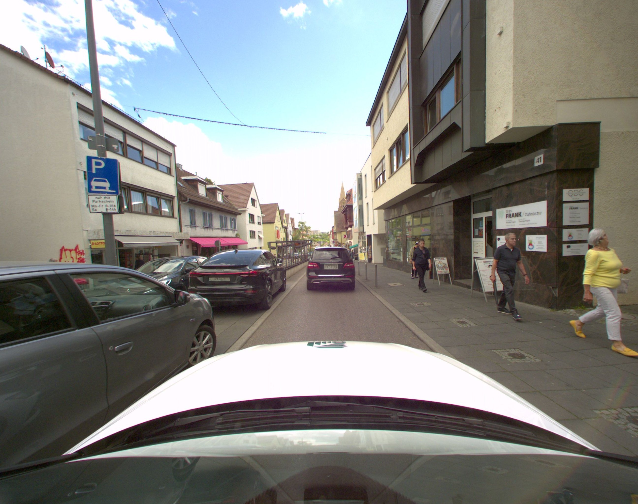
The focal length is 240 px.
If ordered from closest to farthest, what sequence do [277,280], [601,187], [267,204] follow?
[601,187]
[277,280]
[267,204]

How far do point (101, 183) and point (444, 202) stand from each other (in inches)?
390

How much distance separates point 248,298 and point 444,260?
725 cm

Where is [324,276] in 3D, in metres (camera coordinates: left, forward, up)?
(-0.02, 8.63, -0.92)

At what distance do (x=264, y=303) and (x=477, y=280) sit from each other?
5791mm

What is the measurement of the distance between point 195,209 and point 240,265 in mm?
20387

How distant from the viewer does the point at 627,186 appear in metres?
4.83

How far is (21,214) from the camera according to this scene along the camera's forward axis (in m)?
12.3

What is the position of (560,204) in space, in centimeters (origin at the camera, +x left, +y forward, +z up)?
(-476, 481, 93)

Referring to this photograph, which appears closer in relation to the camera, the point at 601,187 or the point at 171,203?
the point at 601,187

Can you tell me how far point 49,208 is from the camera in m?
12.3

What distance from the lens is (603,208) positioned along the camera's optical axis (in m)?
4.87

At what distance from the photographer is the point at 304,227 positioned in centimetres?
4357

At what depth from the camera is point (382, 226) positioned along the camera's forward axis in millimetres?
21072

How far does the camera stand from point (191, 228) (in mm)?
22046

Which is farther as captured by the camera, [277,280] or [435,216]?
[435,216]

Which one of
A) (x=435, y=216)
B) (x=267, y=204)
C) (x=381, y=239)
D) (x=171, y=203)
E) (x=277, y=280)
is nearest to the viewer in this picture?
(x=277, y=280)

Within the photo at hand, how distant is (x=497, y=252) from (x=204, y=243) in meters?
22.4

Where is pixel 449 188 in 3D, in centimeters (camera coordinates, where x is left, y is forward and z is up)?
(-454, 860, 221)

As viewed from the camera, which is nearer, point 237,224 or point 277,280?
point 277,280

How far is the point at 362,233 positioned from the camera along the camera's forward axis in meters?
29.6

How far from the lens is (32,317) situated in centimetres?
148

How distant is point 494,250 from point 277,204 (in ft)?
193
